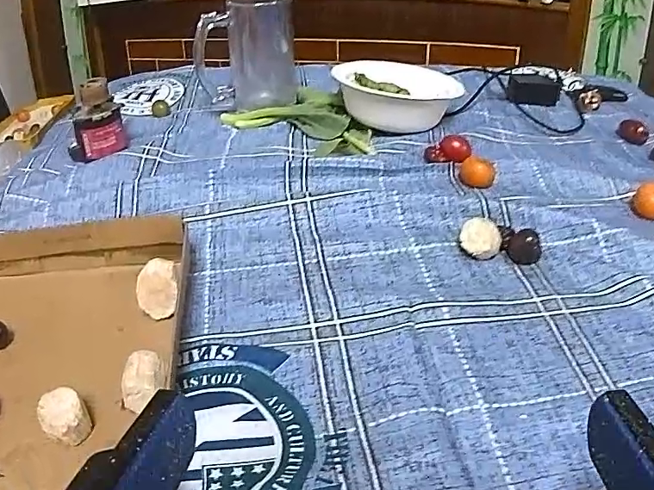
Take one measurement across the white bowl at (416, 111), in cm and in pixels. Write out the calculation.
True span: about 11.6 cm
Edge pixels: (342, 92), (451, 104)
Span in the image = sqrt((451 - 342)^2 + (104 - 92)^2) = 110 px
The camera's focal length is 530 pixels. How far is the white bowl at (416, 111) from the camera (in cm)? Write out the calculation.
Distance = focal length * true span / span in the image = 530 * 11.6 / 110 = 55.9 cm
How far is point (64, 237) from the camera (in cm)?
34.3
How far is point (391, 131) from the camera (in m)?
0.56
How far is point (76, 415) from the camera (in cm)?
22.8
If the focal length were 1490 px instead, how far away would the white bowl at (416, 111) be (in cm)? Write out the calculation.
Distance = focal length * true span / span in the image = 1490 * 11.6 / 110 = 157.1 cm
